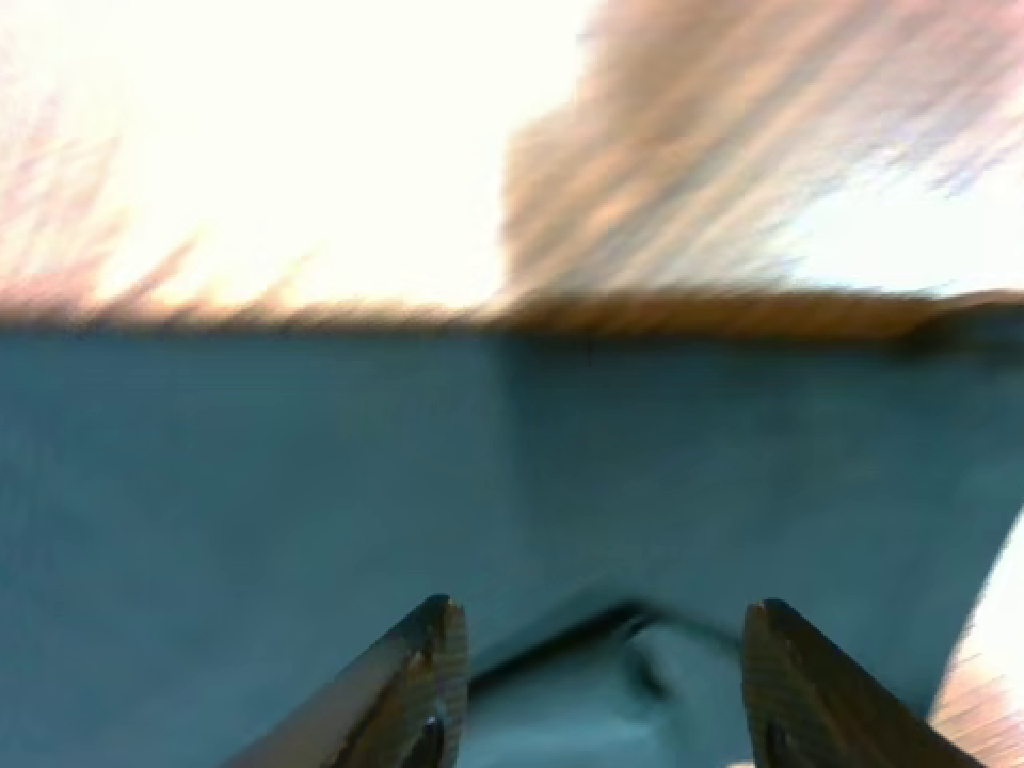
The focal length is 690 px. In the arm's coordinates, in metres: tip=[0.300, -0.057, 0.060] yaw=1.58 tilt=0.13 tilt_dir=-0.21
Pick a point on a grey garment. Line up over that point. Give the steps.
Grey garment: pixel (212, 498)
Spot straight below the gripper: (612, 372)
Offset right in the picture ~ -0.104 m
Offset up in the picture ~ -0.042 m
Picture right, in the arm's axes = (cos(yaw), sin(yaw)) = (cos(1.58), sin(1.58)) = (-0.009, 1.000)
Picture up, in the arm's axes = (-sin(yaw), cos(yaw)) = (-1.000, -0.009)
Move = offset right * picture right + offset up * picture up = -0.104 * (-0.009, 1.000) + (-0.042) * (-1.000, -0.009) = (0.043, -0.104) m
New position = tip + move = (0.300, -0.057) + (0.043, -0.104) = (0.343, -0.161) m
Distance to move = sqrt(0.043**2 + (-0.104)**2) = 0.113 m
Lined up already (within 0.02 m)? 0.113 >= 0.02, so no
